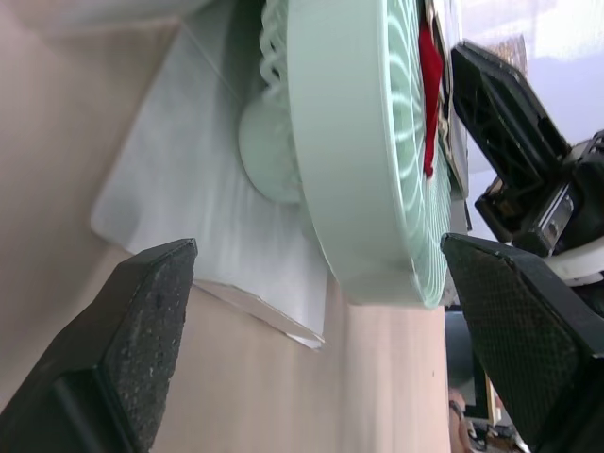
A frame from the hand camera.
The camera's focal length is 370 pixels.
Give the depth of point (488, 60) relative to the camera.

The depth of point (488, 60) is 17.7 cm.

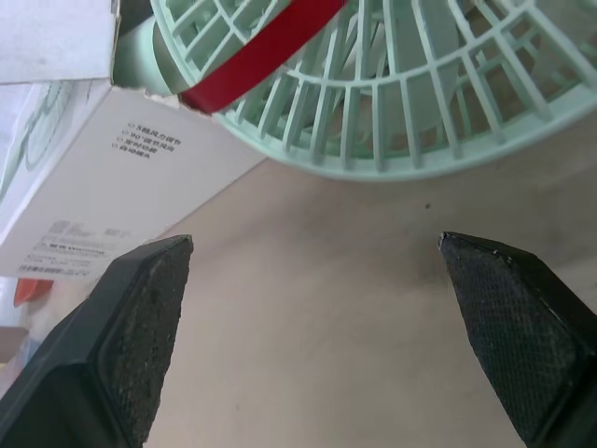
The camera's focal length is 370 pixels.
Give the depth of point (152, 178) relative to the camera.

The depth of point (152, 178) is 19.9 cm.

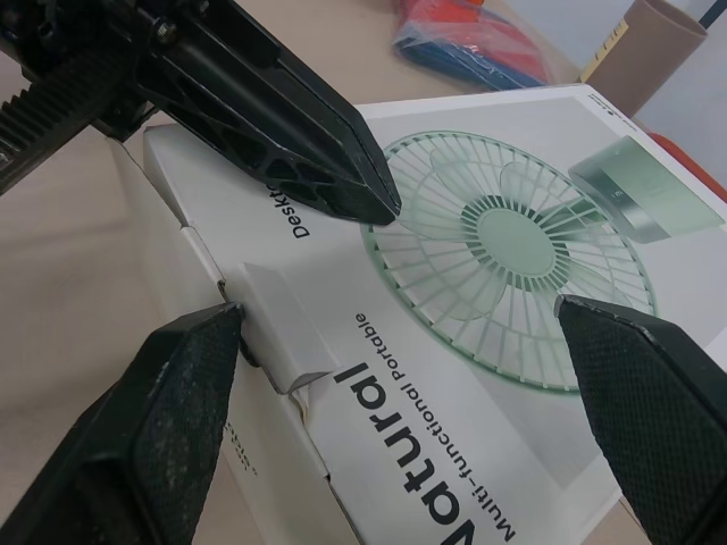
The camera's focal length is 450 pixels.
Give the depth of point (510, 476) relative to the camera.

The depth of point (510, 476) is 10.3 cm.

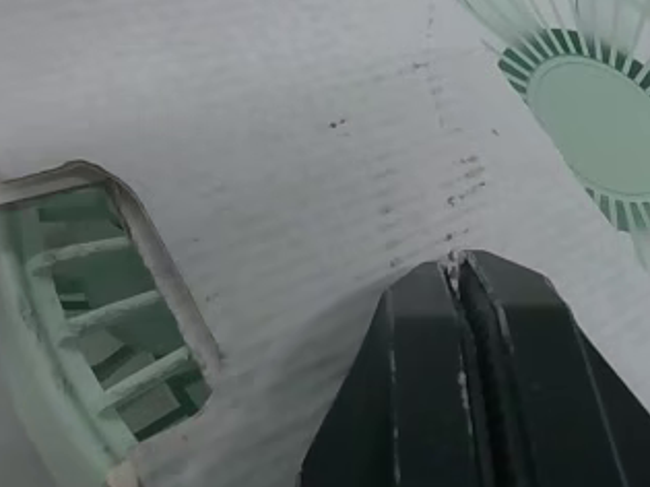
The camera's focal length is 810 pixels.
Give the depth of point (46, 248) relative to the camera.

The depth of point (46, 248) is 9.6 cm.

